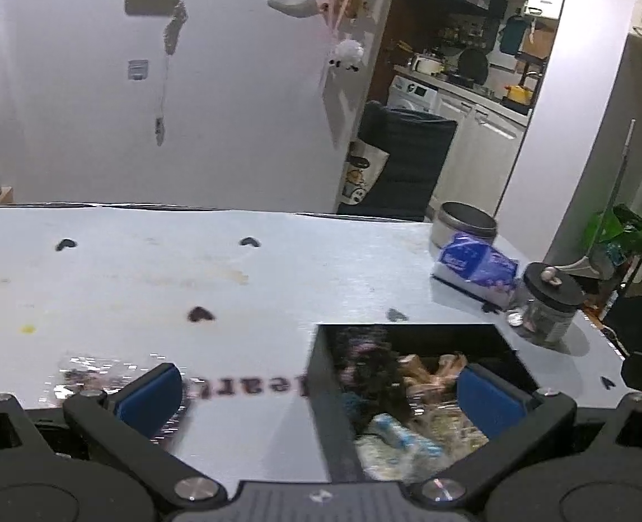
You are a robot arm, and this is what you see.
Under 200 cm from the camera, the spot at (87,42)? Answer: yep
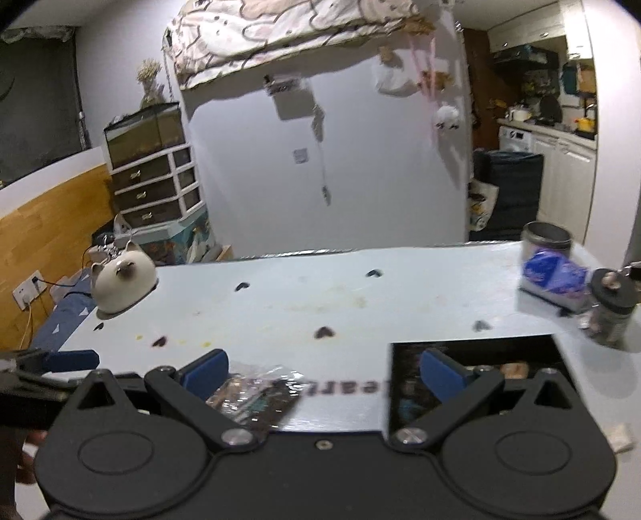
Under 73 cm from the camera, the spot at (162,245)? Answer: nope
